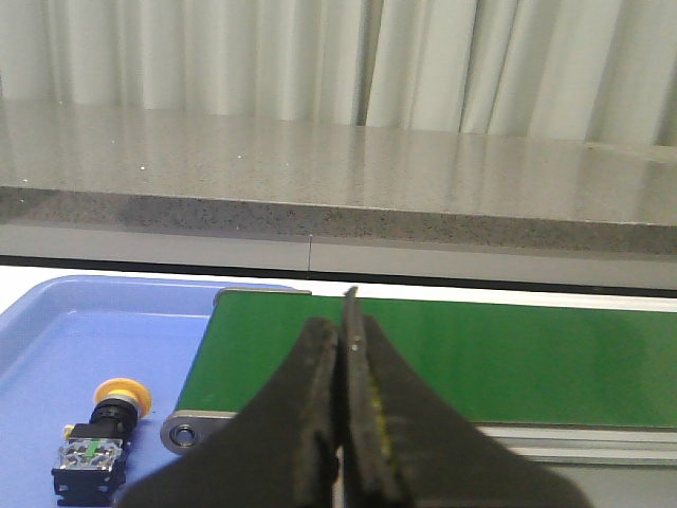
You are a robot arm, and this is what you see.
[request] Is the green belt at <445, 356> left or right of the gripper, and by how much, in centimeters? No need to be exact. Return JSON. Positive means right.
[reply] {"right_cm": 8}
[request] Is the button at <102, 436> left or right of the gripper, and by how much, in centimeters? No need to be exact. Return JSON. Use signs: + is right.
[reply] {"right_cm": -14}
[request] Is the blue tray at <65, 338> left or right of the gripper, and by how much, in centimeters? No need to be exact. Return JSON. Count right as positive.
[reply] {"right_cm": -24}
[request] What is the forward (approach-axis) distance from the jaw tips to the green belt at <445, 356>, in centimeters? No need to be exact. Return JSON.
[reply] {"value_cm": 22}
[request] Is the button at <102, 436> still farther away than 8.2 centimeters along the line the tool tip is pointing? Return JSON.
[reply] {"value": true}
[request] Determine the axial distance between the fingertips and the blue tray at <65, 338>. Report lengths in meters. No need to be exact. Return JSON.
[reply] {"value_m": 0.31}
